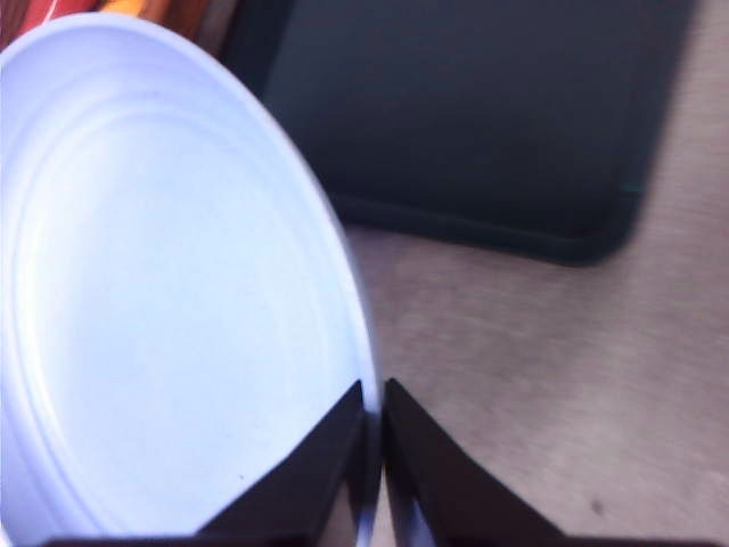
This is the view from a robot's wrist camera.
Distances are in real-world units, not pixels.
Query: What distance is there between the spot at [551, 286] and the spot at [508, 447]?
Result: I'd say 7.6 centimetres.
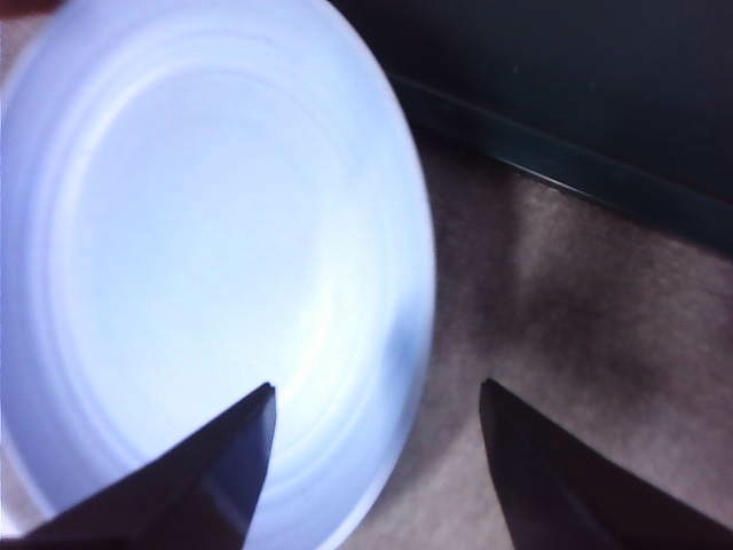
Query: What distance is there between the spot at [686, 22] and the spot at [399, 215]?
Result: I'd say 8.0 centimetres.
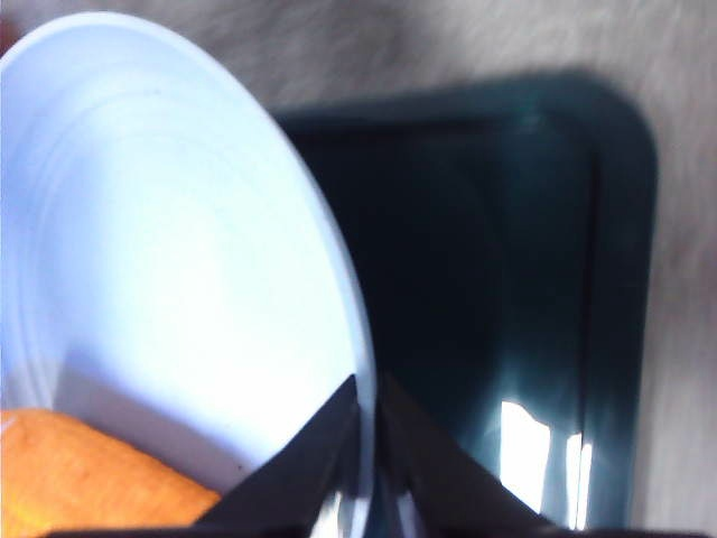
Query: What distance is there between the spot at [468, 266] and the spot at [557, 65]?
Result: I'd say 5.7 centimetres.
